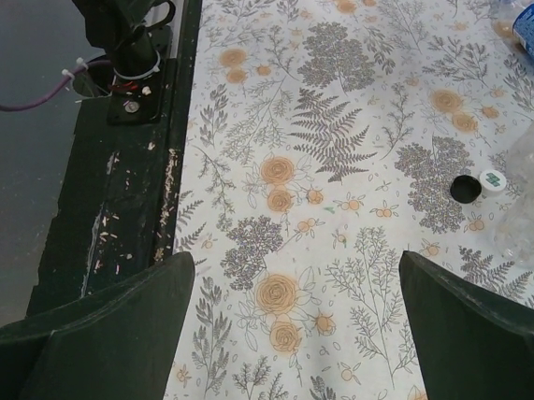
> Suppose the photo fades out column by column, beginning on the left. Is the black cap at (466,188) gone before the middle of the picture?
No.
> From the camera's point of view, which way should the gripper move to reach the black cap at (466,188), left or right?
Right.
